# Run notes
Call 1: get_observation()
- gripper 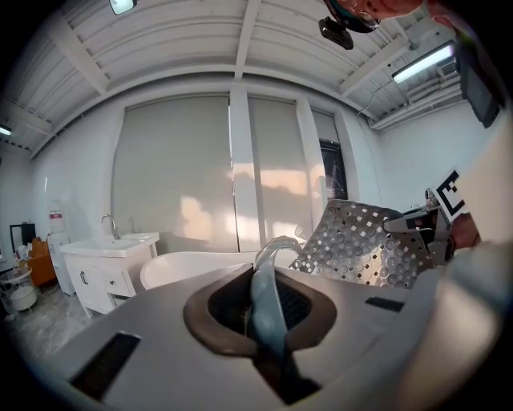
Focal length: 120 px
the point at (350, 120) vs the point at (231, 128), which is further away The point at (350, 120)
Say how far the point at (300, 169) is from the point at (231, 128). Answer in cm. 99 cm
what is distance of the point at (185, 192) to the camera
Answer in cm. 115 cm
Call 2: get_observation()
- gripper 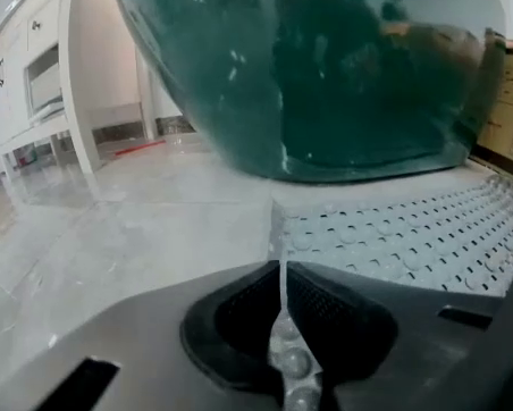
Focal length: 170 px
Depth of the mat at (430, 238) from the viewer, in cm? 16 cm
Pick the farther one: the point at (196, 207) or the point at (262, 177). The point at (262, 177)
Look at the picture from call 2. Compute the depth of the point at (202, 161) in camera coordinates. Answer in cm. 45 cm
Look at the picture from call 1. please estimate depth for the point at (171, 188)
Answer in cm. 111 cm
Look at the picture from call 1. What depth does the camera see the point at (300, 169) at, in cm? 149 cm
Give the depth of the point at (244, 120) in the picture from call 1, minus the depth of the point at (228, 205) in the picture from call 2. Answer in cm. 93 cm
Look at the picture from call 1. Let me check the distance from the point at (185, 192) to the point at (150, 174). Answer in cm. 47 cm
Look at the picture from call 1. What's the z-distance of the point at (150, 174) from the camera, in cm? 105 cm
